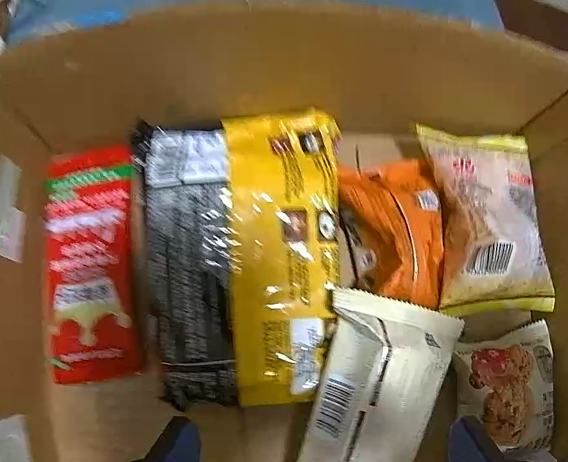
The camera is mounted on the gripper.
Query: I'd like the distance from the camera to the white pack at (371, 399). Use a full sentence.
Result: Measured from the camera, the white pack at (371, 399) is 184 mm away.
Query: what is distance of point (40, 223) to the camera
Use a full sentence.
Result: Point (40, 223) lies at roughly 206 mm from the camera.
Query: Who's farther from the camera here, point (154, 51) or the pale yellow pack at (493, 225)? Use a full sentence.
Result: Measured from the camera, the farther of point (154, 51) and the pale yellow pack at (493, 225) is the pale yellow pack at (493, 225).
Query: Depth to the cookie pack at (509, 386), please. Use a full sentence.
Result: From the viewpoint of this photo, the cookie pack at (509, 386) is 190 mm away.
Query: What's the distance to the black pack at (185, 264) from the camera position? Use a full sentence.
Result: Seen from the camera, the black pack at (185, 264) lies at a depth of 198 mm.
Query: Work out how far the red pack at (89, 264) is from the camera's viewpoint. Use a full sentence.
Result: Measured from the camera, the red pack at (89, 264) is 215 mm away.
